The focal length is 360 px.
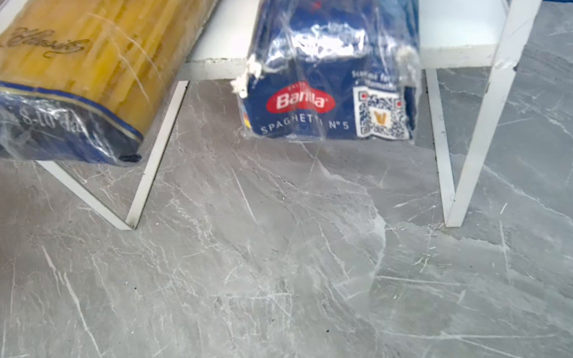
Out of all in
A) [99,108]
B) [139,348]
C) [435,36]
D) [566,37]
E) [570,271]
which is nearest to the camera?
[99,108]

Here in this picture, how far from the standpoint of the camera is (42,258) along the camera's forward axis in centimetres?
35.7

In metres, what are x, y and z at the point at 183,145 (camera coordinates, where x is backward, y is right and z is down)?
(-0.399, -0.103, -0.032)

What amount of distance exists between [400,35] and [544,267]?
23.7cm

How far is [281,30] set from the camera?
11.8cm

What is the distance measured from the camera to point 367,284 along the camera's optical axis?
10.72 inches

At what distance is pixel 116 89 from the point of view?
0.491 ft

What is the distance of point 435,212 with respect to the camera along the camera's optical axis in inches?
11.48

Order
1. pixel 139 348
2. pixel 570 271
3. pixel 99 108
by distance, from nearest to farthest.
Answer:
pixel 99 108 → pixel 570 271 → pixel 139 348

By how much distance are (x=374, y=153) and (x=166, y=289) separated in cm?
21.3

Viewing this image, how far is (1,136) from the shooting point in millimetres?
156

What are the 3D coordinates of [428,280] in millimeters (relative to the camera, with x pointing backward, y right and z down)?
(-262, 111, 74)

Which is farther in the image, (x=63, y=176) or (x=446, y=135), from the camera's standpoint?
(x=446, y=135)

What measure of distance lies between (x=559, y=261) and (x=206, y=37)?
28.4 centimetres

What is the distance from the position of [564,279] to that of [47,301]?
1.359ft

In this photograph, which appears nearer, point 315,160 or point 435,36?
point 435,36

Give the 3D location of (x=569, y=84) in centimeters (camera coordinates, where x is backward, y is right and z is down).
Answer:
(-33.3, 29.4, -9.2)

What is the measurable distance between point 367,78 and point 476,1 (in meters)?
0.109

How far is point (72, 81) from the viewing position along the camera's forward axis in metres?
0.146

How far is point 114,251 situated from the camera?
34.4 centimetres

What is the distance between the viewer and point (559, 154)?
11.51 inches

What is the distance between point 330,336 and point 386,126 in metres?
0.184

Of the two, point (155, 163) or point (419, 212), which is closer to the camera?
point (419, 212)
